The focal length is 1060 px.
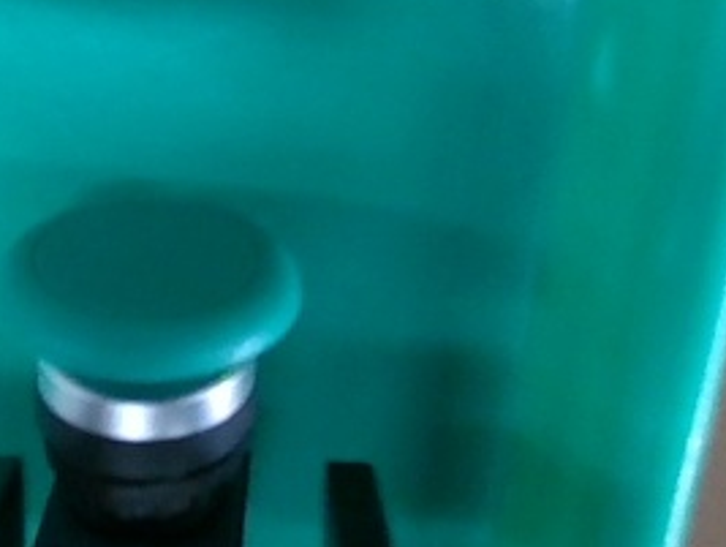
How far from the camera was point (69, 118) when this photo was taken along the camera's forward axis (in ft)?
0.500

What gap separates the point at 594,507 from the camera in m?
0.166

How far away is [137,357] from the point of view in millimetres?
134

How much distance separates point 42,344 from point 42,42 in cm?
4.5

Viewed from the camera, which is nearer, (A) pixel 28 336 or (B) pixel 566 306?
(A) pixel 28 336

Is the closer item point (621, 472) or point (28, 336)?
point (28, 336)

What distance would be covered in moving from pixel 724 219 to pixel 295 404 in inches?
2.84

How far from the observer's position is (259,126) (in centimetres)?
15.4

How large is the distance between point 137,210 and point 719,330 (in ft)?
0.270

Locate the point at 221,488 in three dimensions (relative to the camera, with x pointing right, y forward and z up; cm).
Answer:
(-2.0, 14.8, -2.9)

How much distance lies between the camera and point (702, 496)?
0.600 feet

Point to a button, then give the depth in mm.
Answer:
(150, 374), 134 mm

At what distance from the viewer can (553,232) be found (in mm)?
161

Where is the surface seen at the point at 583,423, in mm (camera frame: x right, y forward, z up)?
(32, 164, -22)

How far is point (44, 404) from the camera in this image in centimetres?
13.9

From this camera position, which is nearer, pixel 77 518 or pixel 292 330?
pixel 77 518

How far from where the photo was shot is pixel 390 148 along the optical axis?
0.157 m
